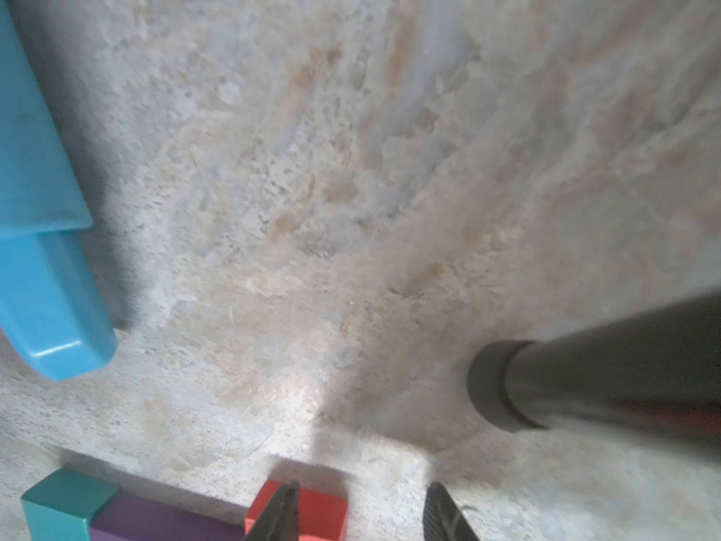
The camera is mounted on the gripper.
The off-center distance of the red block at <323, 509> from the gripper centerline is 1.3 cm to the left.
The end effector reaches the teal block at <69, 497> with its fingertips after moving 11.3 cm to the left, 2.9 cm down and 1.9 cm forward.
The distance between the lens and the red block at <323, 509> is 10.7 cm.
